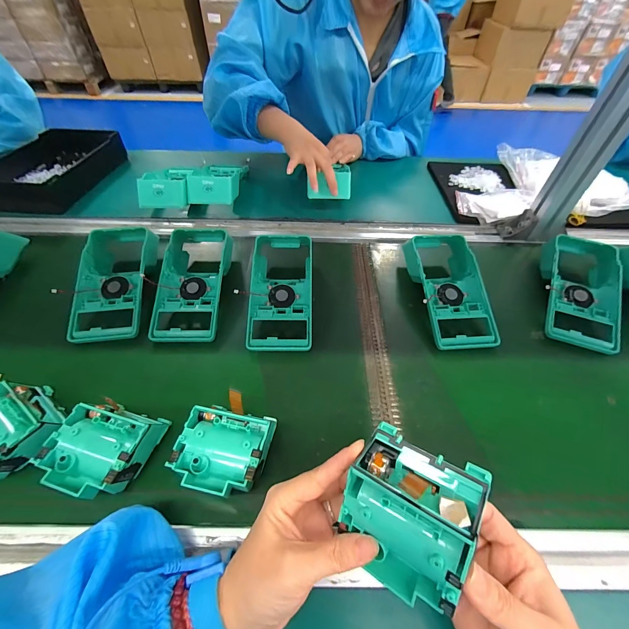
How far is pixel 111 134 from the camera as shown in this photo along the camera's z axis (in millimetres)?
653

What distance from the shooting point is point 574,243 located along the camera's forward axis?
45.3 cm

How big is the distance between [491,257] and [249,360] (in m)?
0.43

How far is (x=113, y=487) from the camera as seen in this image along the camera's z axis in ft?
0.83

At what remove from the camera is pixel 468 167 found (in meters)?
0.68

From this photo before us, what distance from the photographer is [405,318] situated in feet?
1.34

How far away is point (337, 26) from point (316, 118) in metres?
0.16

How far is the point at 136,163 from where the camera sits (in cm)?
72.3

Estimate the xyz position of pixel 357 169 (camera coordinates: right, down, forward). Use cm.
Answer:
(10.2, -34.8, 72.8)

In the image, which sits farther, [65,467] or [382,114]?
[382,114]

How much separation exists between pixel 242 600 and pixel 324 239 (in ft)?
1.51

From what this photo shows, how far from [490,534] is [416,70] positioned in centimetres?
85.8

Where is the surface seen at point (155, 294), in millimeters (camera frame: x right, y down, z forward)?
(-206, -25, 393)

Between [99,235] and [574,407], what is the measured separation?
0.64 meters

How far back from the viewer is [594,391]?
1.140 feet

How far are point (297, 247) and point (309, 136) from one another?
234mm

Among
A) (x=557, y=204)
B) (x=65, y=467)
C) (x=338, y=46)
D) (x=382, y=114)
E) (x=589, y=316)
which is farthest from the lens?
(x=382, y=114)

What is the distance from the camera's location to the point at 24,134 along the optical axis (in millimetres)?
733

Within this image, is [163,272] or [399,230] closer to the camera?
[163,272]

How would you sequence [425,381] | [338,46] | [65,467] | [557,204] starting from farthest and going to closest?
[338,46] → [557,204] → [425,381] → [65,467]

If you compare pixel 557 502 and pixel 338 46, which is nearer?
pixel 557 502

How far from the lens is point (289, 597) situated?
17.3 cm

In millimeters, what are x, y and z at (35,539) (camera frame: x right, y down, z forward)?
(-229, 185, 249)
